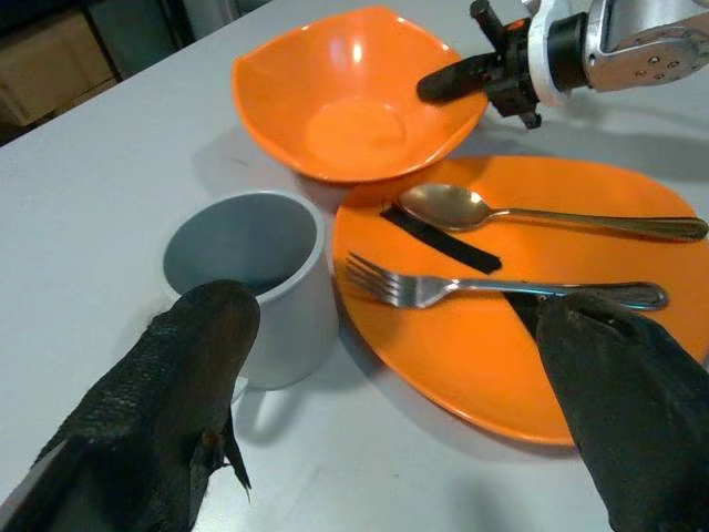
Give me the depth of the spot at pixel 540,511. 199 millimetres
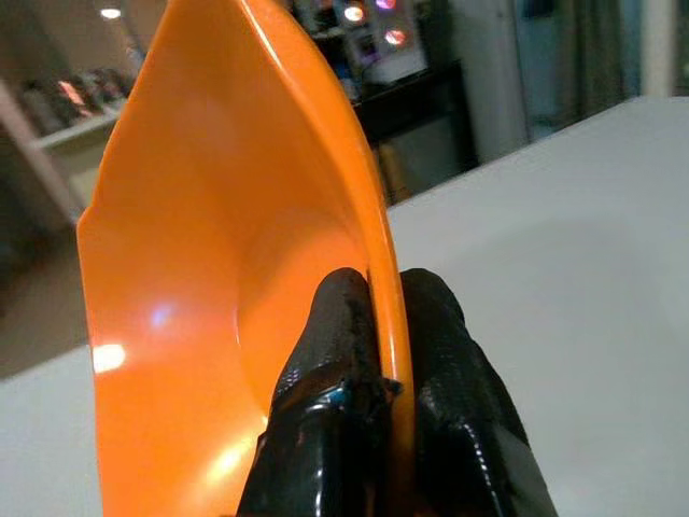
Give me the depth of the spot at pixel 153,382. 188 millimetres
